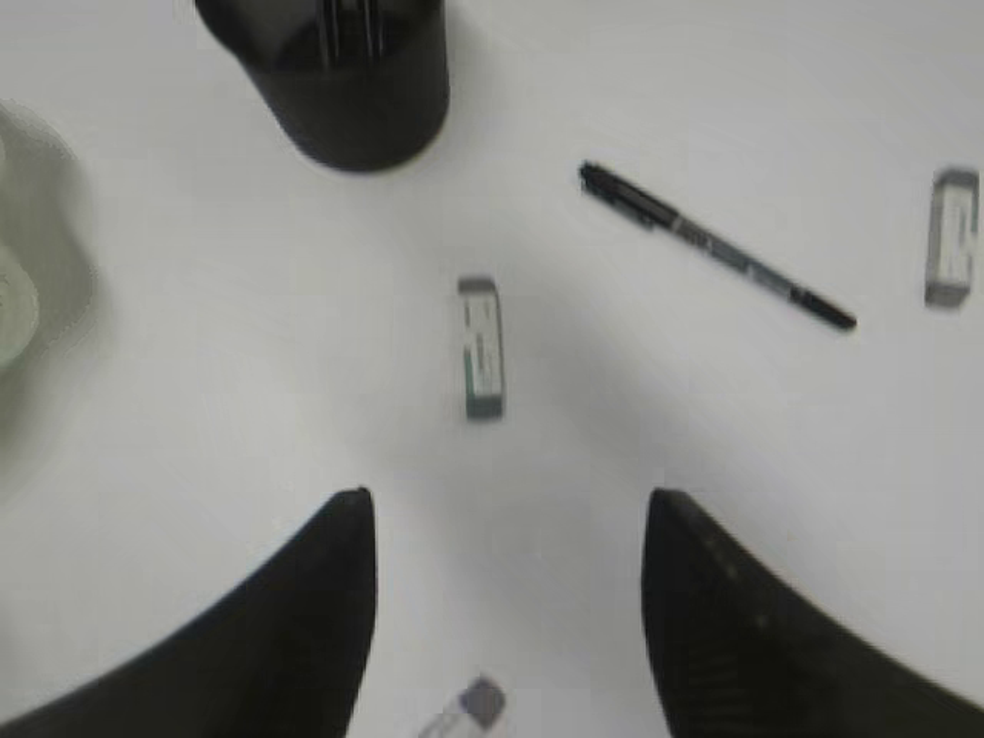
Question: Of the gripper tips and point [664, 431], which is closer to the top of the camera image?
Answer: Point [664, 431] is closer to the top edge than the gripper tips.

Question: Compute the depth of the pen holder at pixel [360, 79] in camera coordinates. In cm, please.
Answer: 29.0 centimeters.

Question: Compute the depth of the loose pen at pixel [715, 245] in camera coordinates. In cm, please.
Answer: 33.3 centimeters.

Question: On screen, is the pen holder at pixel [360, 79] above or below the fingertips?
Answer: In the photo, the pen holder at pixel [360, 79] is above the fingertips.

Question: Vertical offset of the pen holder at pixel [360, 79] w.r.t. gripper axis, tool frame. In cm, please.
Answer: You need 6.6 centimeters up.

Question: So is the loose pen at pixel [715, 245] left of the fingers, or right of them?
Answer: Right!

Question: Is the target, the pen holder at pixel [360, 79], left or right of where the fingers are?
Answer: Hmm, left.

